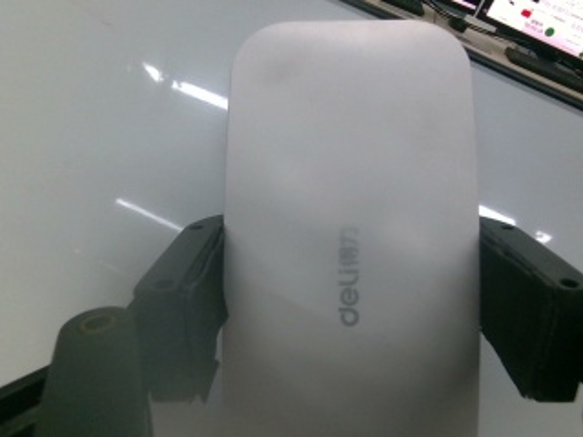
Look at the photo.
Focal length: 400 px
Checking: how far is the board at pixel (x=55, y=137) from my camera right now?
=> 0.136 meters
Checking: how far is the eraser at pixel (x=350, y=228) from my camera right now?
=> 0.088 meters
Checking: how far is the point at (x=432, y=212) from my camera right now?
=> 0.087 meters
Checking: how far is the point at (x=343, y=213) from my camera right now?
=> 0.089 meters
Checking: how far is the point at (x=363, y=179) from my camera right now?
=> 0.090 meters
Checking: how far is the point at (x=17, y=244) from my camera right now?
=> 0.135 meters
